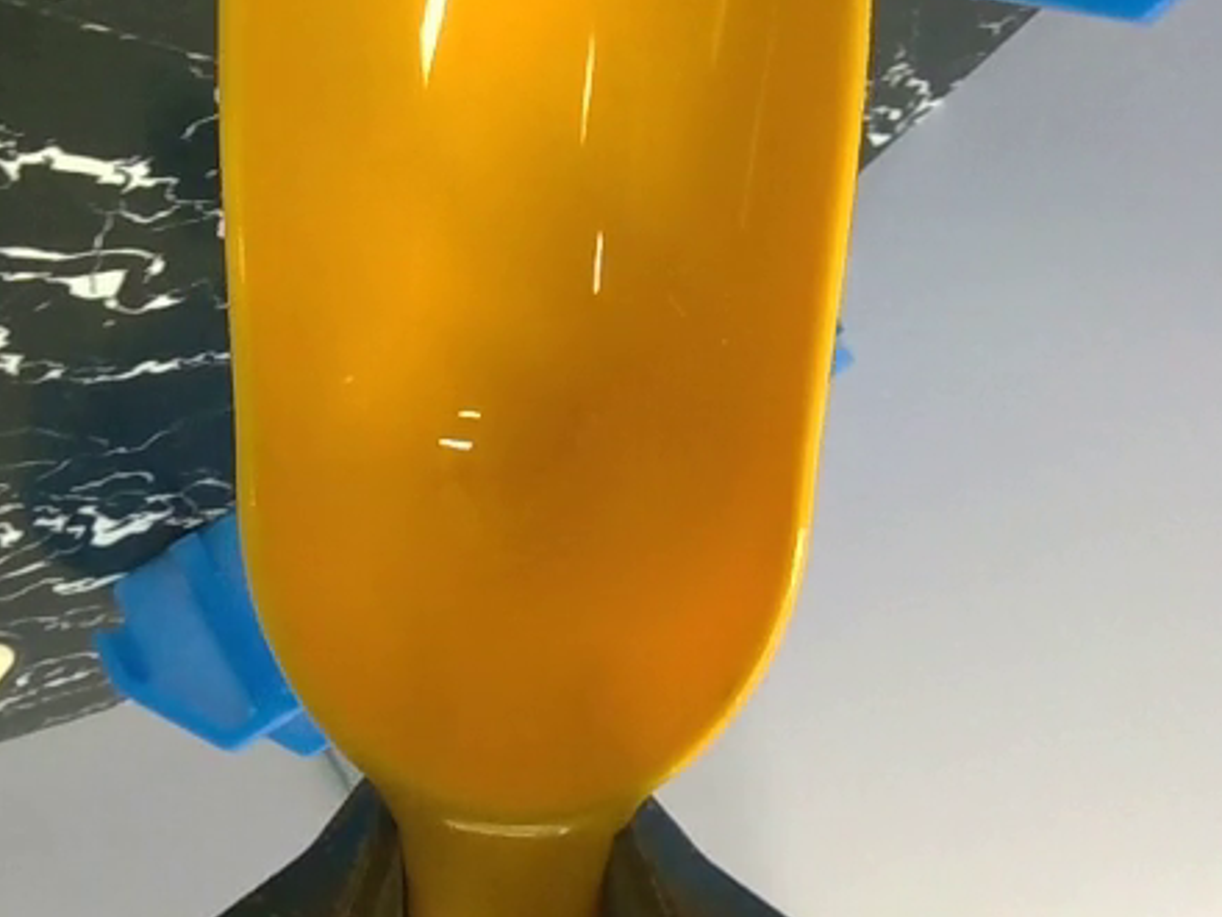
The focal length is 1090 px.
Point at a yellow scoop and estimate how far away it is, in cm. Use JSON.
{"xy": [542, 162], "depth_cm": 9.8}
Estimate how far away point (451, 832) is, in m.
0.114
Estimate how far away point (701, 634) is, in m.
0.112
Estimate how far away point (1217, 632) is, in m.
0.571
